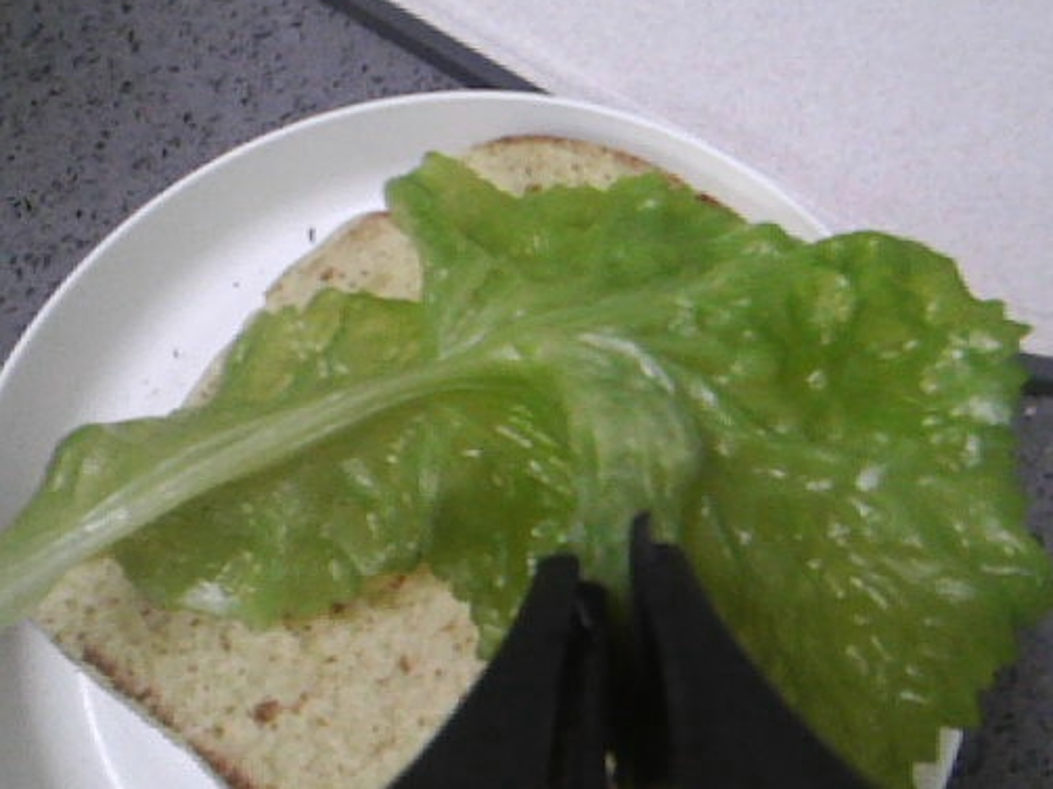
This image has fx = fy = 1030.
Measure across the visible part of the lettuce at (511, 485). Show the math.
True size ≈ 8.1 cm
Endpoints: (488, 650), (555, 189)
Apparent size = √((555 − 488)² + (650 − 189)²) = 466 px
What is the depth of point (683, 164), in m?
0.220
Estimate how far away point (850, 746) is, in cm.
13.7
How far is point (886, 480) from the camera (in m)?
0.147
